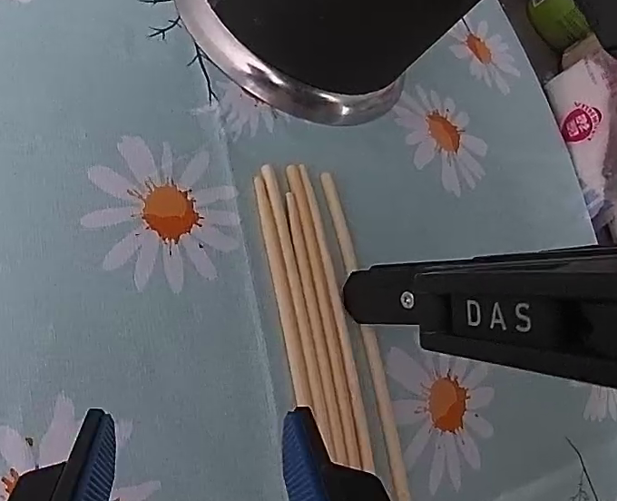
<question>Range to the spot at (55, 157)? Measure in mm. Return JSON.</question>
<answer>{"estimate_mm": 169}</answer>
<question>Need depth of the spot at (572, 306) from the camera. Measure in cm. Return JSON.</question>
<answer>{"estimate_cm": 9}</answer>
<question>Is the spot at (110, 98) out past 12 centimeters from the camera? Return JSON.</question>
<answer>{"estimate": true}</answer>
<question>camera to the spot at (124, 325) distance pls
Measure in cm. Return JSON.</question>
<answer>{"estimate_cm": 16}</answer>
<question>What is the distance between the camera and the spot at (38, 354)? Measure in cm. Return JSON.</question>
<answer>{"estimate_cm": 15}</answer>
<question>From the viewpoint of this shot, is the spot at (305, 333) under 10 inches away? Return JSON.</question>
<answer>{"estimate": true}</answer>
